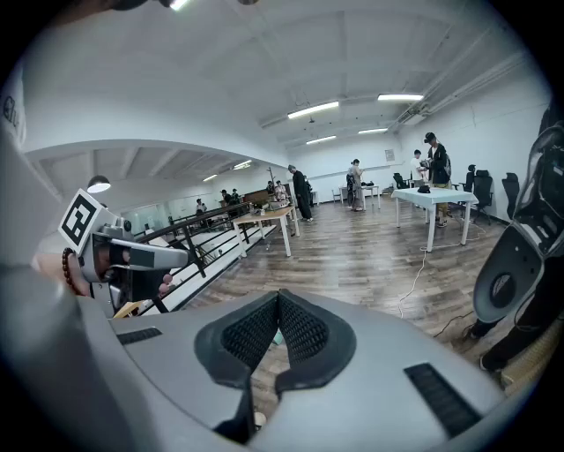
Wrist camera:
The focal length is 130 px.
pixel (280, 141) observed depth - 555 centimeters.
pixel (188, 210) observed depth - 651 centimeters.
pixel (255, 165) observed depth - 645 centimeters.
pixel (345, 227) observed depth - 298 centimeters.
pixel (207, 259) observed depth - 258 centimeters.
pixel (247, 190) observed depth - 676 centimeters.
